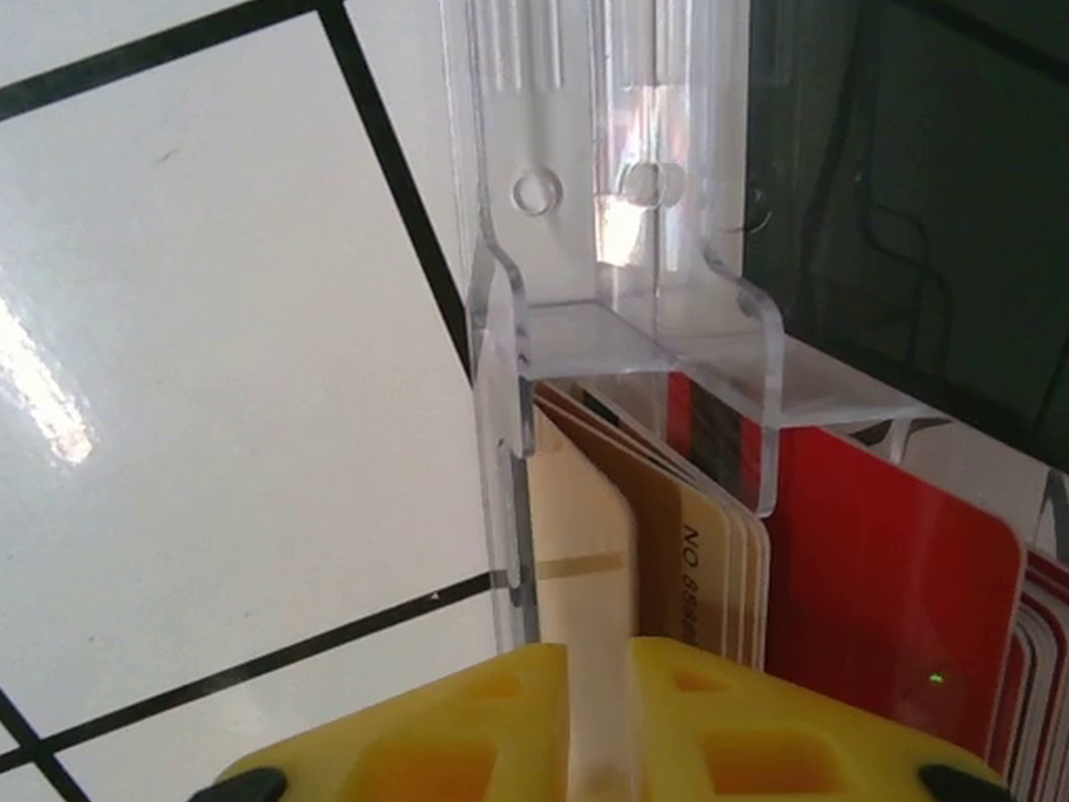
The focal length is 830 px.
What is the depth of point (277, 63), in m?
0.116
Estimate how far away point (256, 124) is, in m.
0.118
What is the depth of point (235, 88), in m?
0.116
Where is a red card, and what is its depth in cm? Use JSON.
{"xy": [896, 578], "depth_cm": 8.1}
